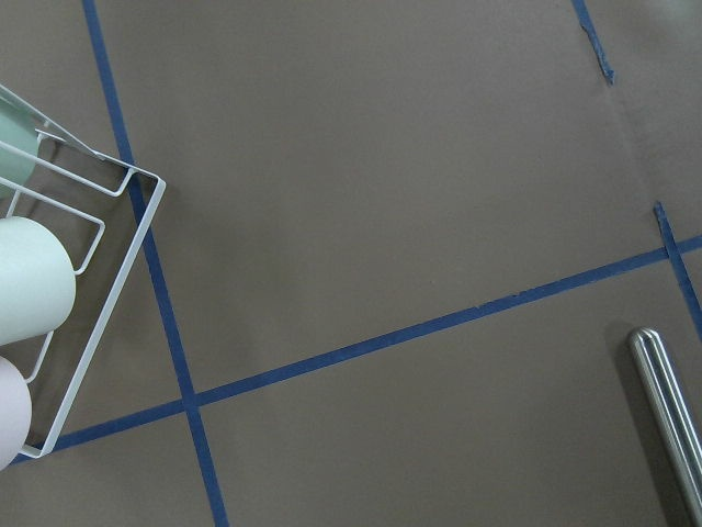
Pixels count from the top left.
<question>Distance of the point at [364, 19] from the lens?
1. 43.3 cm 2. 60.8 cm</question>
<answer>1.</answer>
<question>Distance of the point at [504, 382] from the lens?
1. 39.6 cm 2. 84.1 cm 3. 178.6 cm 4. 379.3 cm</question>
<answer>1.</answer>
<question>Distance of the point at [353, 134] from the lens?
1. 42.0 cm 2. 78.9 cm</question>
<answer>1.</answer>
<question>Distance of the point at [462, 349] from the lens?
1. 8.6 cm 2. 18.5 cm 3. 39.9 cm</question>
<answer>3.</answer>
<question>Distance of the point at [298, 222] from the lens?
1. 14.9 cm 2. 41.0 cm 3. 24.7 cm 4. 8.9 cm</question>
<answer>2.</answer>
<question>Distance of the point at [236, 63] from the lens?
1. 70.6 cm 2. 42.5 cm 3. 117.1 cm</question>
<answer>2.</answer>
